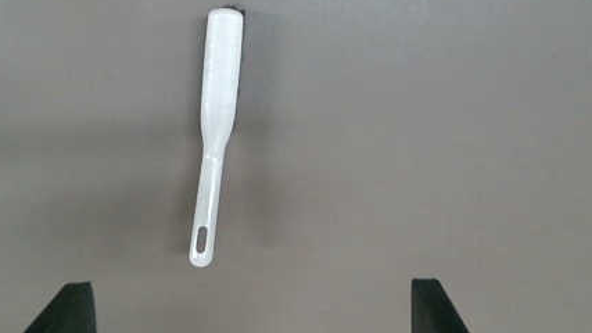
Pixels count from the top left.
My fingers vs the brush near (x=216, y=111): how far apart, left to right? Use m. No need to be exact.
left: 0.06 m

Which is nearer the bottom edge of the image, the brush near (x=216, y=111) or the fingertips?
the fingertips

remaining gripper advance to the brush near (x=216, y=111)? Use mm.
about 427 mm

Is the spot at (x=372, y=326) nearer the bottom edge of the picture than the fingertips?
yes

